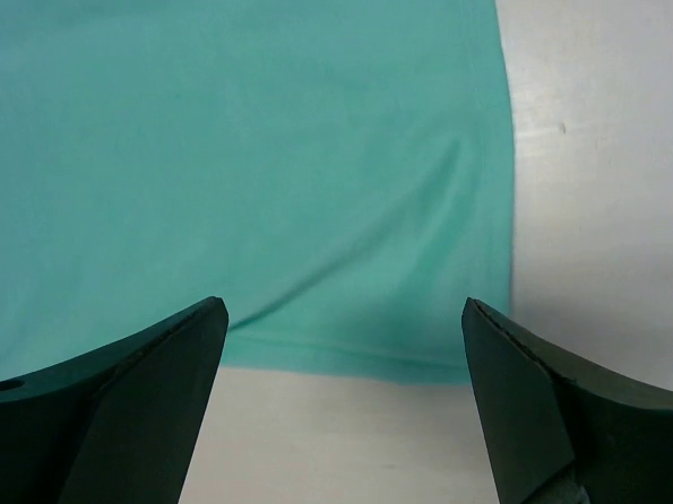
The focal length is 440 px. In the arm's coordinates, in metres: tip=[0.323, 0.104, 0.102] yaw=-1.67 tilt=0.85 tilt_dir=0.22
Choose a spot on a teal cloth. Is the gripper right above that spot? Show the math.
Teal cloth: pixel (285, 149)
Where the gripper would land: (405, 278)
Error right in the picture ≈ -0.069 m
Error up in the picture ≈ 0.068 m
Picture right, in the arm's axes = (cos(yaw), sin(yaw)) = (cos(-1.67), sin(-1.67)) = (-0.099, -0.995)
Picture up, in the arm's axes = (-sin(yaw), cos(yaw)) = (0.995, -0.099)
Move = error right * picture right + error up * picture up = -0.069 * (-0.099, -0.995) + 0.068 * (0.995, -0.099) = (0.074, 0.062) m
Goal = tip + move = (0.323, 0.104) + (0.074, 0.062) = (0.397, 0.166) m
Length of the move = sqrt(0.074^2 + 0.062^2) = 0.097 m
Lined up (within 0.02 m)? 0.097 >= 0.02, so no
